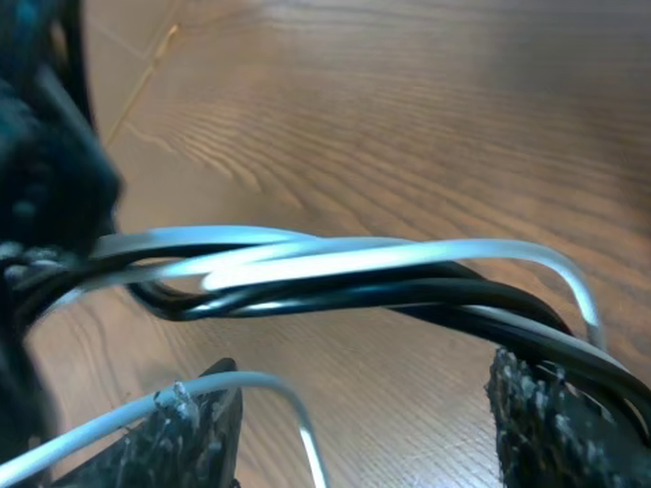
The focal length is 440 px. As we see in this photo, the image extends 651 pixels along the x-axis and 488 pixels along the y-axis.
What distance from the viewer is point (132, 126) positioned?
76.7 centimetres

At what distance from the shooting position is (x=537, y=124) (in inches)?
10.48

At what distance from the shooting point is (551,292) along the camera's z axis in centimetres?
22.4

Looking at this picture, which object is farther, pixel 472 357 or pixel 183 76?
pixel 183 76

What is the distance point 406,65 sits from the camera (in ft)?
1.210

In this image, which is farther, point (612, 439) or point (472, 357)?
point (472, 357)

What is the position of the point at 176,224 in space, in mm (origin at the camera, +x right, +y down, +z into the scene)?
(-173, -23, 528)

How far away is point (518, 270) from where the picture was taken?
239 millimetres

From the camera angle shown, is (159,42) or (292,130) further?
(159,42)

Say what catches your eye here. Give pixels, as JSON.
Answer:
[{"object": "cords", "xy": [331, 277]}]

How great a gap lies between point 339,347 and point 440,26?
0.273 meters

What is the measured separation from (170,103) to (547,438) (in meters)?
0.725

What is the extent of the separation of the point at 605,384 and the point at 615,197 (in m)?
0.175

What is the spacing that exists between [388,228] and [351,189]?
0.188ft

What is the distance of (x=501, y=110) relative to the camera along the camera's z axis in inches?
11.36

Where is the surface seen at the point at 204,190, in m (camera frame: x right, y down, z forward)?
(-0.139, -0.062, 0.517)

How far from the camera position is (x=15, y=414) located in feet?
0.233

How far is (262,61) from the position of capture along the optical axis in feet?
1.791
